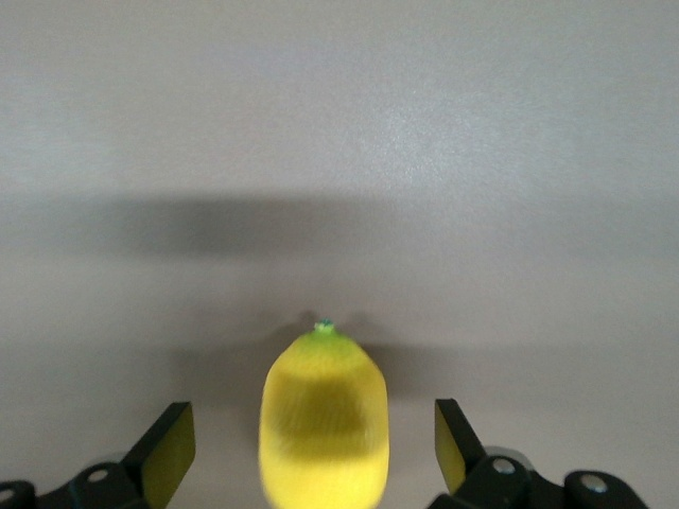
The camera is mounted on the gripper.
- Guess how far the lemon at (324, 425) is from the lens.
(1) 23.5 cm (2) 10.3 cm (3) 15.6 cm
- (3)
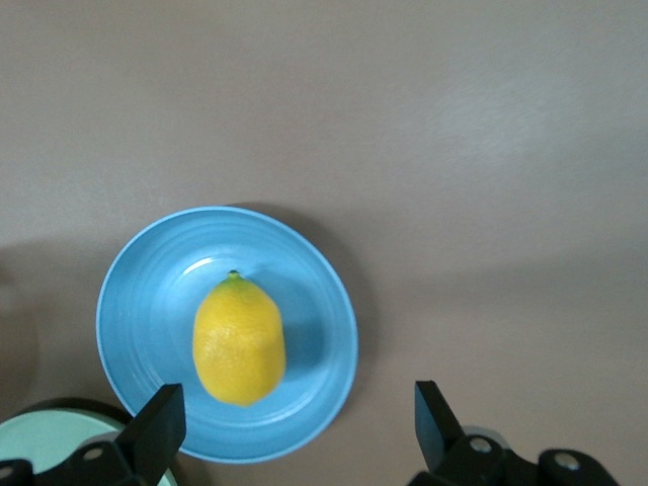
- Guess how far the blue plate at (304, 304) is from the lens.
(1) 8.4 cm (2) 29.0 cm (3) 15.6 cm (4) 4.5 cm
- (2)
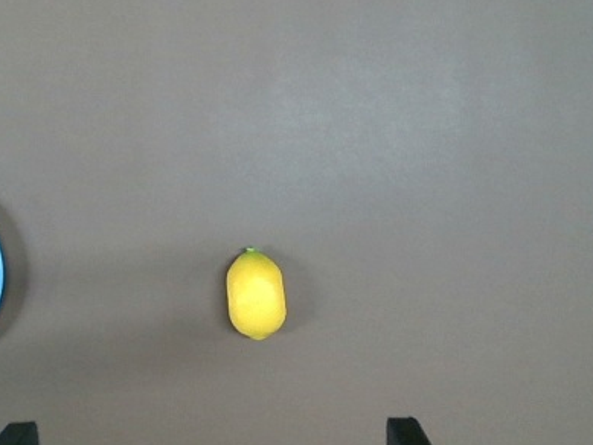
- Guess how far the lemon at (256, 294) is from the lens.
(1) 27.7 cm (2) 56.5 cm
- (2)
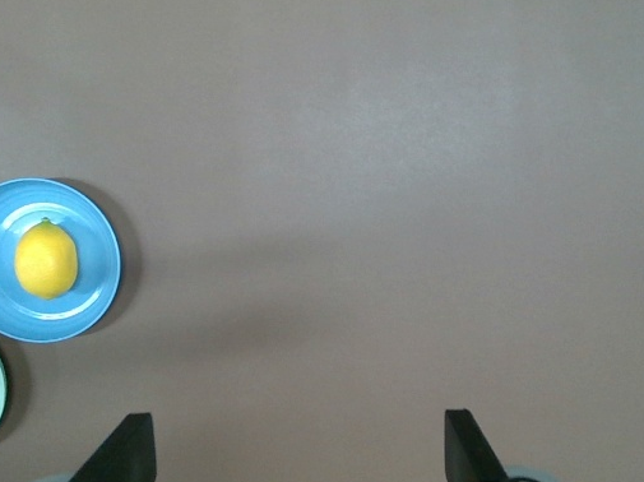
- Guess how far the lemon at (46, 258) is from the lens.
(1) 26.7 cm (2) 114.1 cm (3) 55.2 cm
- (3)
